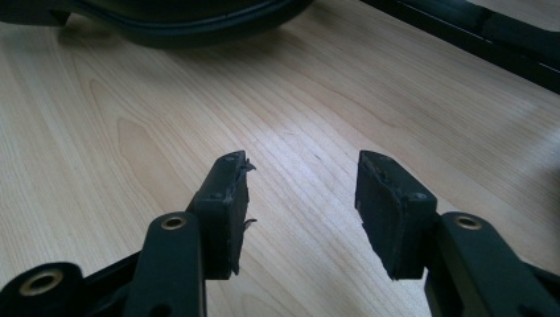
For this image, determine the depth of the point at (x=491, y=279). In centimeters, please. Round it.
Roughly 5 cm from the viewpoint.
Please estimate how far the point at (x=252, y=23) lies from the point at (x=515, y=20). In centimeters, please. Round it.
I'd say 17 cm.
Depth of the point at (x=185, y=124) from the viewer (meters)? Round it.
Estimated at 0.20 m.
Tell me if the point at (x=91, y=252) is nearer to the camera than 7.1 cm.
No
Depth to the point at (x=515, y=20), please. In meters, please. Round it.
Close to 0.18 m.
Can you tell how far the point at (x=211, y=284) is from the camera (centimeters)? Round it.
15 cm.
